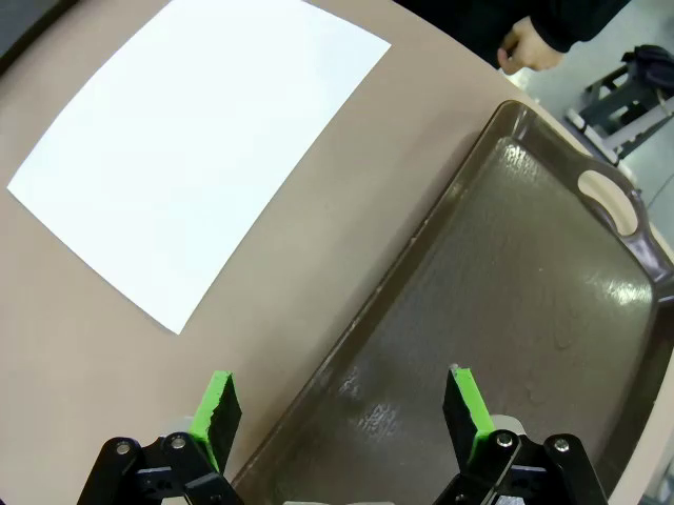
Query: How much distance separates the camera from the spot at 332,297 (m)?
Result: 0.255 metres.
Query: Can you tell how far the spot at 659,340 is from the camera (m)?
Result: 0.283 metres.
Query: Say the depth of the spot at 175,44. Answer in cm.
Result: 27.2 centimetres.
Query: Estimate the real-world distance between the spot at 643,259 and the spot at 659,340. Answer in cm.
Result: 8.5 centimetres.
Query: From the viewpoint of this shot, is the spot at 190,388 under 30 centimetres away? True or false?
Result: True.
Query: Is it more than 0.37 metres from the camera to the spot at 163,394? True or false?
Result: False.
